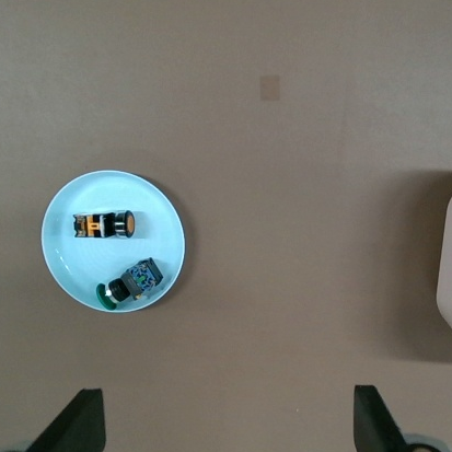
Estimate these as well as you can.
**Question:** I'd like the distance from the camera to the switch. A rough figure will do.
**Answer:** 518 mm

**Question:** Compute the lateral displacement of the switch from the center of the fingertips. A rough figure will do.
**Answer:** left 177 mm

